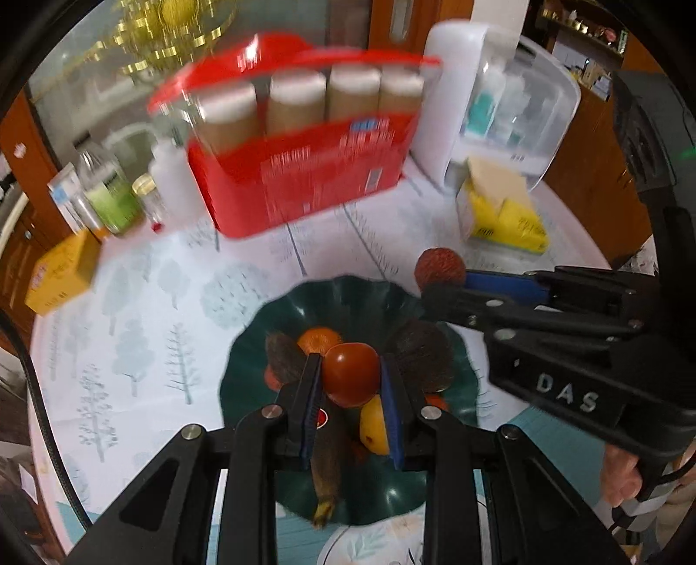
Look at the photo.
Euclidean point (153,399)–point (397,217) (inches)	15
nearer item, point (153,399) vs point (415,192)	point (153,399)
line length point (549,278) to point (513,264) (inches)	11
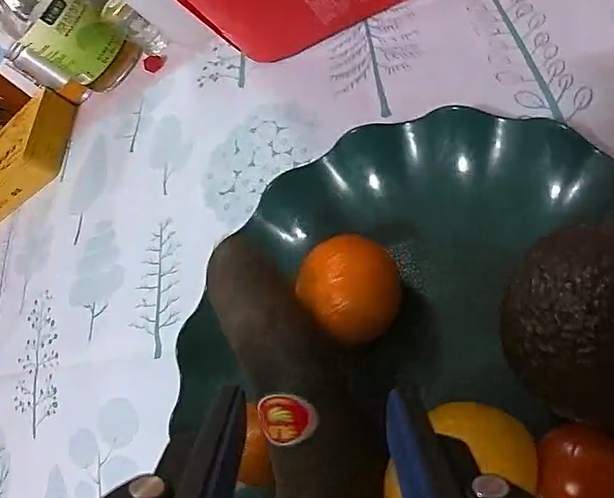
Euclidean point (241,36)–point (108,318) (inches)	8
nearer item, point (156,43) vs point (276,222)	point (276,222)
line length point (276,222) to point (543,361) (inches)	6
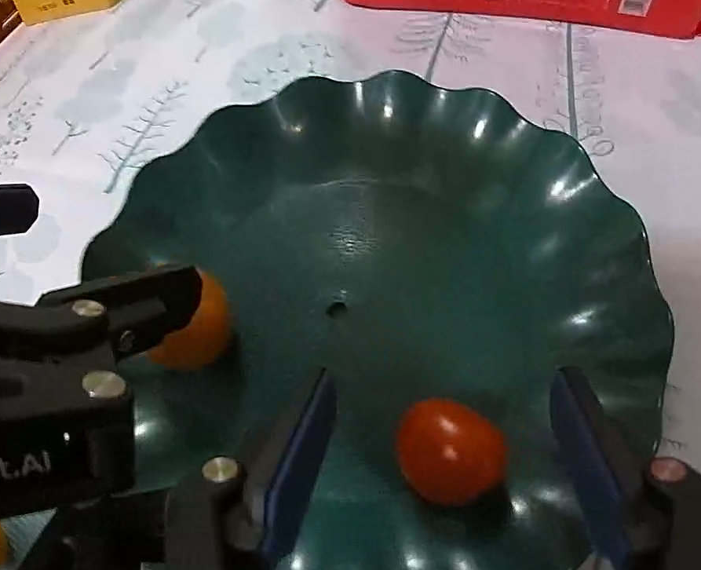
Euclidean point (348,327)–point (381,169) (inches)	3
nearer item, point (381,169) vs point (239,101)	point (381,169)
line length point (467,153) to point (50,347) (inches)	7
